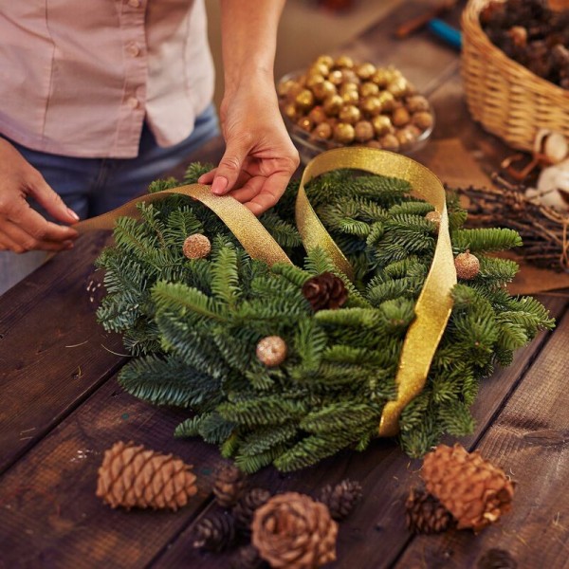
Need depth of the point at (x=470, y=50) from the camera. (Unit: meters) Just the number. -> 1.38
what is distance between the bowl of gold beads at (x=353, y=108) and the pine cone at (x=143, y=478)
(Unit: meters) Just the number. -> 0.54
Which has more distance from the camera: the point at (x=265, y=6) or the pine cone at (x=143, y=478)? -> point at (x=265, y=6)
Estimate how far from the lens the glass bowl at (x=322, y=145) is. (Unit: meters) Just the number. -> 1.31
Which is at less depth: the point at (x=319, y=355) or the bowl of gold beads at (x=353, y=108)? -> point at (x=319, y=355)
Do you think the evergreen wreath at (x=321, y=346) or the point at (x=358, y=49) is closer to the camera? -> evergreen wreath at (x=321, y=346)
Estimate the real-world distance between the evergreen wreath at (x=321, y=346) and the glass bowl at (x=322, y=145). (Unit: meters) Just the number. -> 0.41
